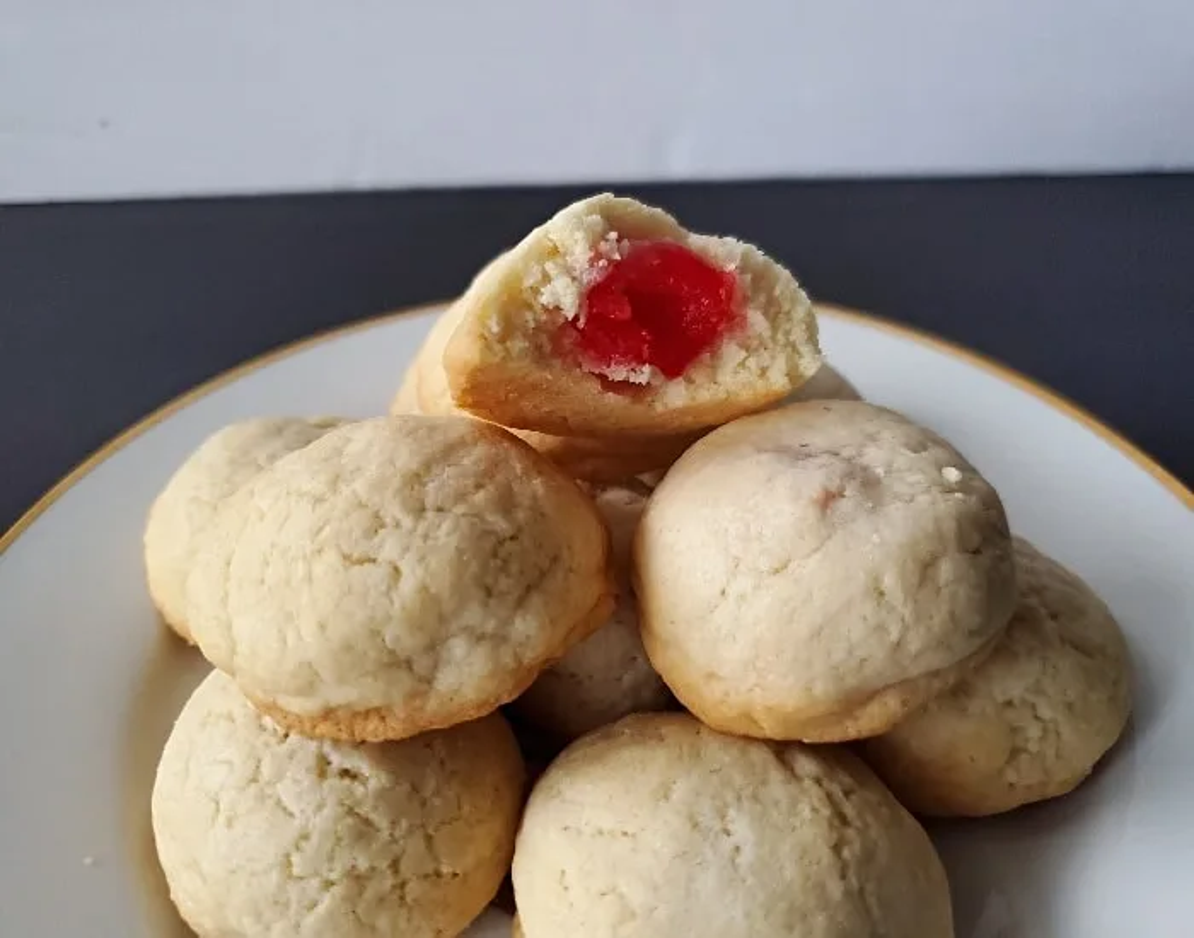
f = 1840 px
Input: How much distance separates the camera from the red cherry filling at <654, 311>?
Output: 235 mm.
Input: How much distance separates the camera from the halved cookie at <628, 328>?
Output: 233 mm.
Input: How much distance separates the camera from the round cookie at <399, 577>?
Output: 211 mm.
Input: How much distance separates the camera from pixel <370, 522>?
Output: 215 mm.
